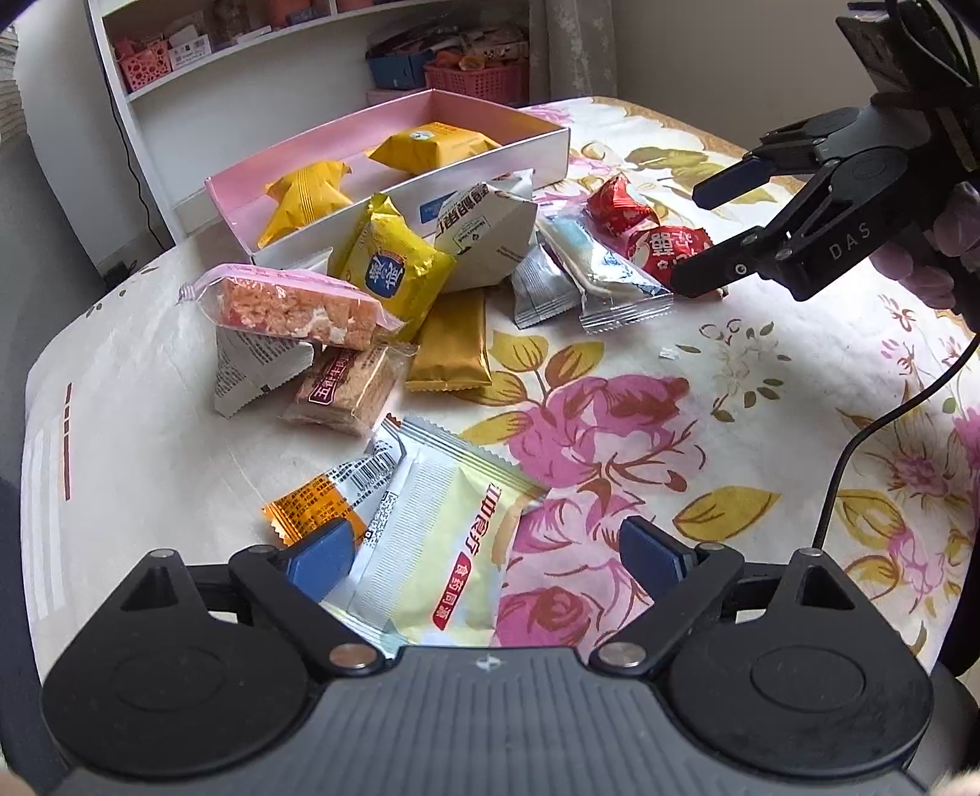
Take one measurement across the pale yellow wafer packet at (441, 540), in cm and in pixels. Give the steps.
Actual size ≈ 4.8 cm
Opposite edges: (375, 516), (505, 564)
Size in the image = √((505 - 375)² + (564 - 516)²) = 139 px
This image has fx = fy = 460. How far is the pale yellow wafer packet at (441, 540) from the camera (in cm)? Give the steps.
Distance from the camera = focal length × actual size / size in the image = 460 × 4.8 / 139 = 15.9 cm
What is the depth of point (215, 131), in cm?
82.1
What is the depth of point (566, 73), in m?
0.746
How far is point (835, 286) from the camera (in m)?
0.252
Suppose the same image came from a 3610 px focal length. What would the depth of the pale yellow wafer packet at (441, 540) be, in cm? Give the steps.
Distance from the camera = focal length × actual size / size in the image = 3610 × 4.8 / 139 = 124.7 cm
